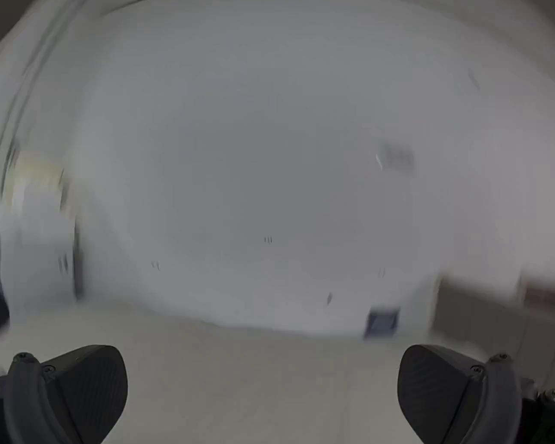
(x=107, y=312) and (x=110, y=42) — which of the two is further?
(x=110, y=42)

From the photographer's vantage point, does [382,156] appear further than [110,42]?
No

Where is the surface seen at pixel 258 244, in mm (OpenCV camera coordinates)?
(-99, 114, 1250)

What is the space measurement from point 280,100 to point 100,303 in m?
1.622

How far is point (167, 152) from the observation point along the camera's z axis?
133.5cm

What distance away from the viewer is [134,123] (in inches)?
54.18

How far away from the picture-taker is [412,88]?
1.262 meters

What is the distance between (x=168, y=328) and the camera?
102.2 centimetres

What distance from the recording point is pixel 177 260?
1.274 m

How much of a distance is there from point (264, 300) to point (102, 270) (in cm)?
108.5

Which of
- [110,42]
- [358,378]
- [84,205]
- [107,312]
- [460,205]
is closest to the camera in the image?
[358,378]

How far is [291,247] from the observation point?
48.68 inches

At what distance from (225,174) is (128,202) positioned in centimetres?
65.1

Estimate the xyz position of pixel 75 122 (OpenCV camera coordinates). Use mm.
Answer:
(-1629, -844, 1433)

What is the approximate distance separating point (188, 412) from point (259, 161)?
1.158 meters

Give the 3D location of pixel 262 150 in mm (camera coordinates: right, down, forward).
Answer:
(-76, -387, 1292)

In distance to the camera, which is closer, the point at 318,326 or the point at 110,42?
the point at 318,326

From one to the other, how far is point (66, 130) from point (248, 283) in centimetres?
194.7

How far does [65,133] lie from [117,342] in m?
1.804

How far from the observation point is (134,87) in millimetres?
1409

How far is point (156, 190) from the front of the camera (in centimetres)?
131.9

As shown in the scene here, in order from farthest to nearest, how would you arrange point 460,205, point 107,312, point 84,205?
point 84,205 → point 460,205 → point 107,312

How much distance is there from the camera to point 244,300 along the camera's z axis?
1.228m
